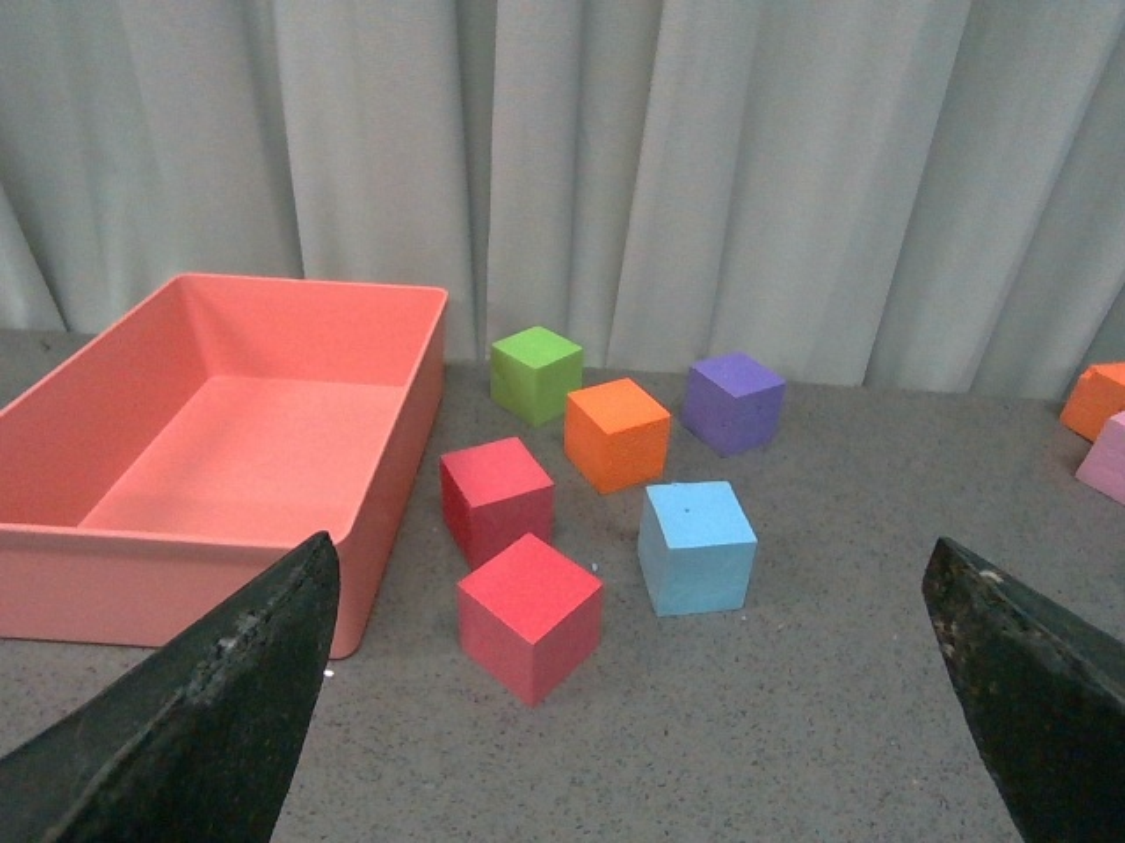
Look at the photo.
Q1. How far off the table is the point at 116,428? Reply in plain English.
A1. Its height is 3.6cm.

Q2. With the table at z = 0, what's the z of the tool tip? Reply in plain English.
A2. The drop is 27.3cm.

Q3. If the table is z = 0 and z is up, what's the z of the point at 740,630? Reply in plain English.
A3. Its height is 0.0cm.

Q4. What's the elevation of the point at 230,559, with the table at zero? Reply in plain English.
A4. Its height is 8.7cm.

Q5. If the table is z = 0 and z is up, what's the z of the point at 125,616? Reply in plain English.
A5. It's 3.1cm up.

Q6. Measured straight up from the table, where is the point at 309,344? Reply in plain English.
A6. Its height is 4.1cm.

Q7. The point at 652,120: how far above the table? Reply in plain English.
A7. Its height is 24.5cm.

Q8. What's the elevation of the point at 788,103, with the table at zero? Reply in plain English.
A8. It's 26.2cm up.

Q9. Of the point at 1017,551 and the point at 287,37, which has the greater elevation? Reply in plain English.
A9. It's the point at 287,37.

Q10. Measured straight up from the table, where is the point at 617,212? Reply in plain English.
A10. Its height is 15.7cm.

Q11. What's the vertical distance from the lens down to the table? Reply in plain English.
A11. It's 34.4cm up.

